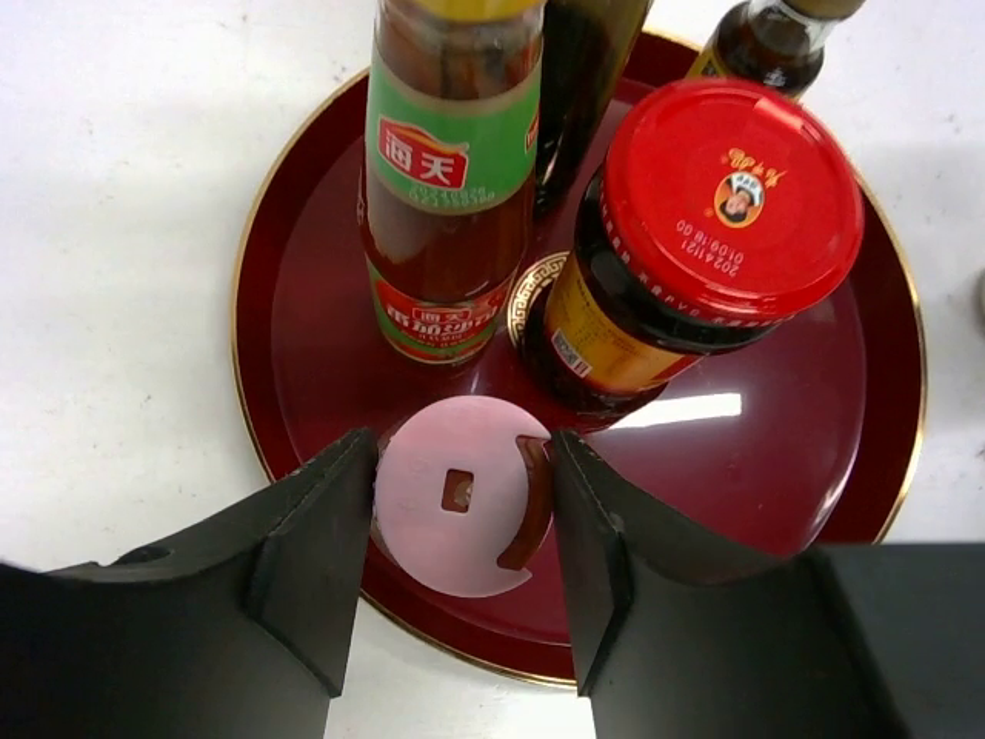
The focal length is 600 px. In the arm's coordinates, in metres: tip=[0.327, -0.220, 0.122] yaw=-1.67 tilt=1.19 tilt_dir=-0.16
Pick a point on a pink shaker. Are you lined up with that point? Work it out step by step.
Pink shaker: pixel (457, 496)
Going straight down, the gripper lands at: (461, 444)
Error right in the image ≈ -0.002 m
Error up in the image ≈ -0.014 m
Image right, in the arm's axes = (cos(yaw), sin(yaw)) = (cos(-1.67), sin(-1.67)) = (-0.099, -0.995)
Image up, in the arm's axes = (-sin(yaw), cos(yaw)) = (0.995, -0.099)
Move = error right × image right + error up × image up = -0.002 × (-0.099, -0.995) + (-0.014) × (0.995, -0.099) = (-0.014, 0.003) m
New position = tip + move = (0.327, -0.220) + (-0.014, 0.003) = (0.313, -0.217) m
Length of the move = √((-0.014)² + 0.003²) = 0.014 m
Lined up (within 0.02 m)? 0.014 < 0.02, so yes
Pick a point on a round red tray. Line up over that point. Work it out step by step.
Round red tray: pixel (785, 470)
Going straight down, the gripper lands at: (461, 444)
Error right in the image ≈ 0.157 m
Error up in the image ≈ 0.011 m, ignoring height (the point only appears below the landing spot because of the viewpoint)
Image right, in the arm's axes = (cos(yaw), sin(yaw)) = (cos(-1.67), sin(-1.67)) = (-0.099, -0.995)
Image up, in the arm's axes = (-sin(yaw), cos(yaw)) = (0.995, -0.099)
Move = error right × image right + error up × image up = 0.157 × (-0.099, -0.995) + 0.011 × (0.995, -0.099) = (-0.005, -0.157) m
New position = tip + move = (0.327, -0.220) + (-0.005, -0.157) = (0.322, -0.377) m
Length of the move = √((-0.005)² + (-0.157)²) = 0.157 m
Already lined up (within 0.02 m)? 0.157 ≥ 0.02, so no
